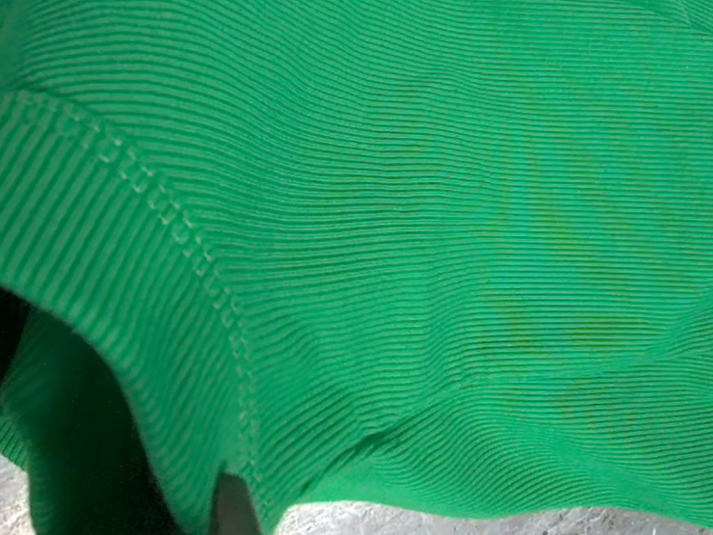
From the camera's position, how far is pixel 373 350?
16.7cm

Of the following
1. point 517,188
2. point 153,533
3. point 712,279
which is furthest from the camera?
point 712,279

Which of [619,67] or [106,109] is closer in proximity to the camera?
[106,109]

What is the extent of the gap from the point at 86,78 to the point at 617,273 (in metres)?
0.177

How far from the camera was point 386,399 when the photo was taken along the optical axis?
6.96 inches

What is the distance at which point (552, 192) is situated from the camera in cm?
20.5

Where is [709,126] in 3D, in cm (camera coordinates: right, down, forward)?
(10.6, -4.3, 23.0)

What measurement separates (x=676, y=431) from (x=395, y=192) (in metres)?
0.131

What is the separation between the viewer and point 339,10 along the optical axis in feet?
0.478

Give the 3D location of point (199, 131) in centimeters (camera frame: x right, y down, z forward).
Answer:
(-2.4, -2.0, 9.6)

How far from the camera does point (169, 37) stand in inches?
3.77

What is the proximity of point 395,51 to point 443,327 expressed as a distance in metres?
0.069

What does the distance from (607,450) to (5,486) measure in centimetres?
17.3

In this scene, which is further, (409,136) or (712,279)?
(712,279)

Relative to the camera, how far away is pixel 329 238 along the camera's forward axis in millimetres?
146

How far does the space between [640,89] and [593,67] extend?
0.017 metres

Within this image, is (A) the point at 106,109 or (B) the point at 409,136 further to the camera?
(B) the point at 409,136

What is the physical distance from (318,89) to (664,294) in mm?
139

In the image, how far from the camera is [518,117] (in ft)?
0.646

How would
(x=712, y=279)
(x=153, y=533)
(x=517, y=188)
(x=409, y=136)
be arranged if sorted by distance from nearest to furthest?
1. (x=153, y=533)
2. (x=409, y=136)
3. (x=517, y=188)
4. (x=712, y=279)

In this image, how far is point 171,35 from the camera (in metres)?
0.096

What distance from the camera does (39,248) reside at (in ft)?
0.237

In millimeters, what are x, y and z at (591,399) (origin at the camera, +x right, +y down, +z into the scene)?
(66, 34, 222)
